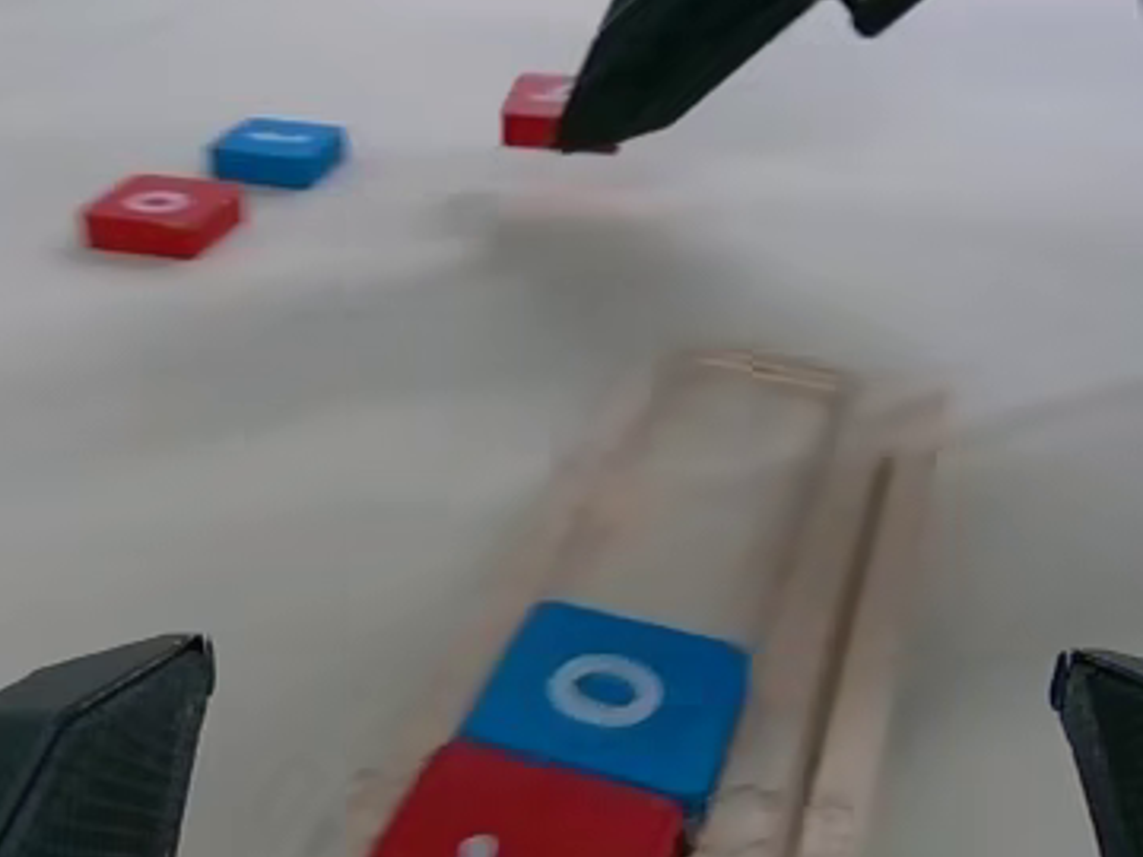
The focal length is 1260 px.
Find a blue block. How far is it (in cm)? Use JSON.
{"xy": [630, 699], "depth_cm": 18.2}
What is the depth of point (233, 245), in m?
0.348
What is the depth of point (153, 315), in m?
0.312
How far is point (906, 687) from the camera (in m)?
0.207
